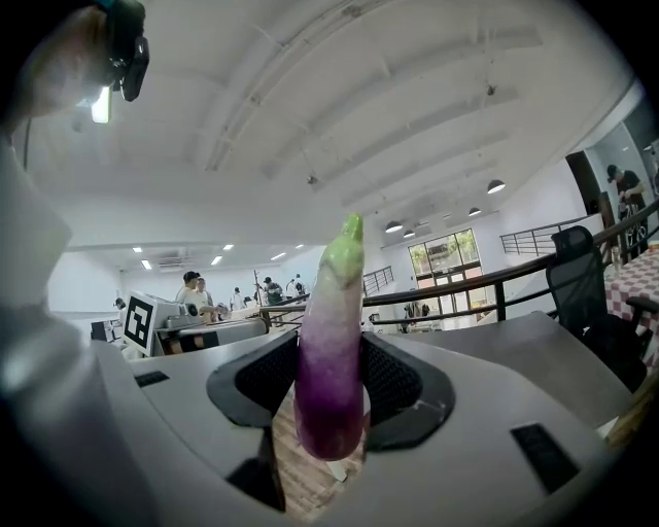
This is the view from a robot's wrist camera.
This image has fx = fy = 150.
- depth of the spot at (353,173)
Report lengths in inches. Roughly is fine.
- Around 132 in.
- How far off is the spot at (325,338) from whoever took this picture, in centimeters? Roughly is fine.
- The camera is 8 cm from the spot at (325,338).
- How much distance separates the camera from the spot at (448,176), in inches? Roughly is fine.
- The camera is 146 in from the spot at (448,176).
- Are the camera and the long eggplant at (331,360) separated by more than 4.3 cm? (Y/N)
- Y
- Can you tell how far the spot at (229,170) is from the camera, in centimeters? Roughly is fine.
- Depth: 202 cm.
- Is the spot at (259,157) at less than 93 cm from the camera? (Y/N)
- N
